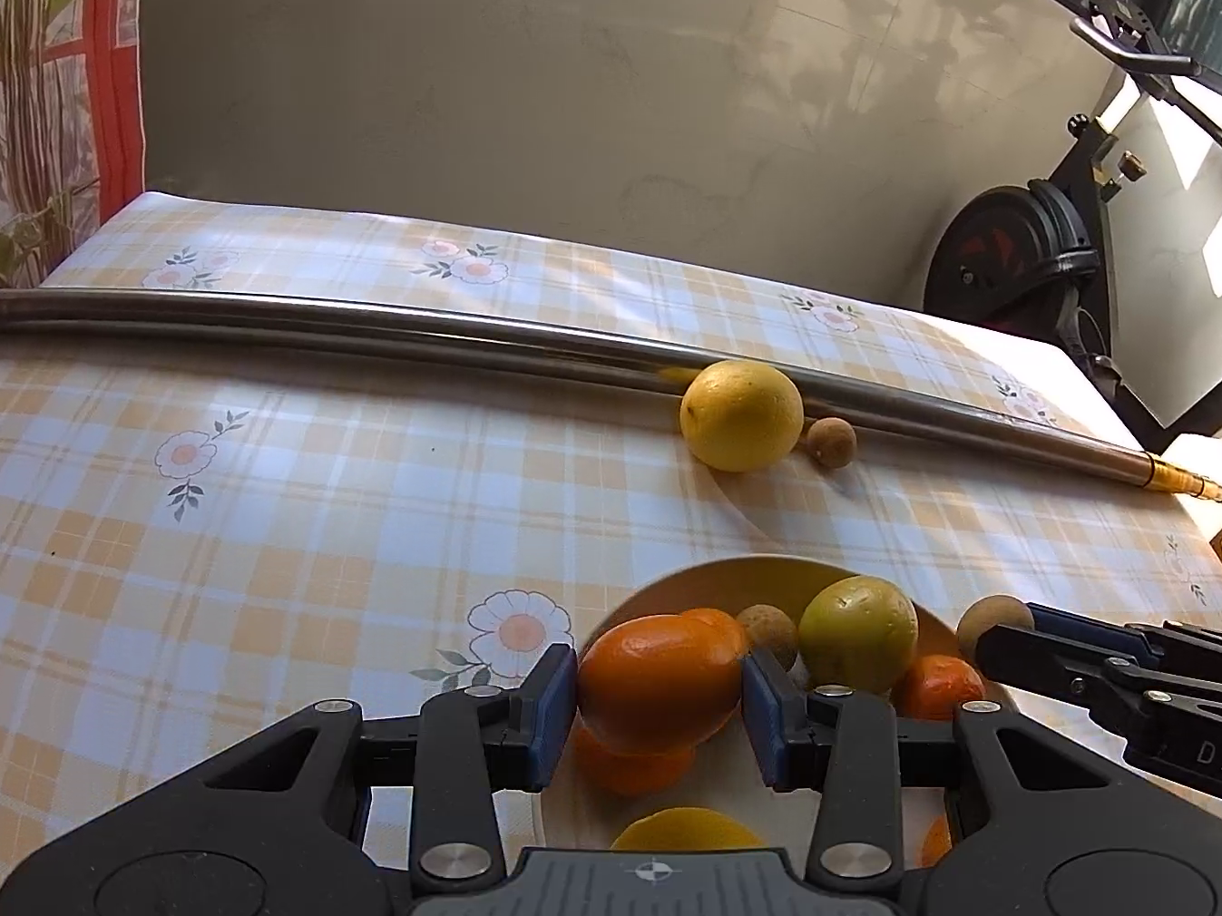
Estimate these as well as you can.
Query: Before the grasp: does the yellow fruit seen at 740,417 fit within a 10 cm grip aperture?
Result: yep
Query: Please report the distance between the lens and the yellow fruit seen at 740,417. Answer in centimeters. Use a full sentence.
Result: The camera is separated from the yellow fruit seen at 740,417 by 31.0 cm.
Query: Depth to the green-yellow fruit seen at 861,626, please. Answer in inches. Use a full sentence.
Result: The green-yellow fruit seen at 861,626 lies at roughly 9.3 in from the camera.
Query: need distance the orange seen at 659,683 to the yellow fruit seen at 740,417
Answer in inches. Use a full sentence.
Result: The distance separating the orange seen at 659,683 and the yellow fruit seen at 740,417 is roughly 7.7 in.
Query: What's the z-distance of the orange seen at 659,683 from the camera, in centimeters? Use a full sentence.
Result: From the viewpoint of this photo, the orange seen at 659,683 is 13.3 cm away.
